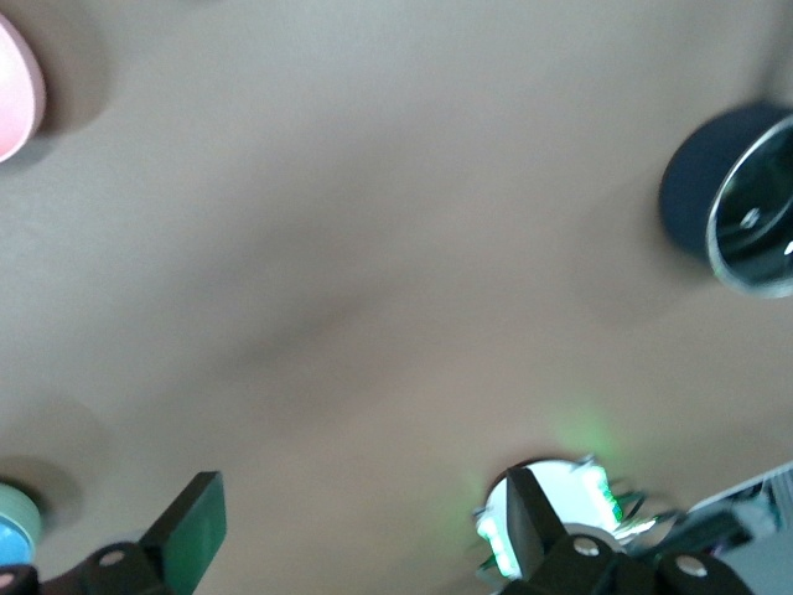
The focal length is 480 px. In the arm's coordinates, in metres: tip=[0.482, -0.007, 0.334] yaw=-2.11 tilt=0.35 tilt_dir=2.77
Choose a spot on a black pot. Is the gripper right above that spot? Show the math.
Black pot: pixel (727, 180)
Where the gripper would land: (363, 205)
Offset right in the image ≈ 0.298 m
Offset up in the image ≈ 0.039 m
Image right, in the arm's axes = (cos(yaw), sin(yaw)) = (cos(-2.11), sin(-2.11)) = (-0.513, -0.858)
Image up, in the arm's axes = (-sin(yaw), cos(yaw)) = (0.858, -0.513)
Move = offset right * image right + offset up * image up = 0.298 * (-0.513, -0.858) + 0.039 * (0.858, -0.513) = (-0.119, -0.276) m
New position = tip + move = (0.482, -0.007) + (-0.119, -0.276) = (0.363, -0.283) m
Distance to move = sqrt((-0.119)^2 + (-0.276)^2) = 0.301 m
Lined up (within 0.02 m)? 0.301 >= 0.02, so no
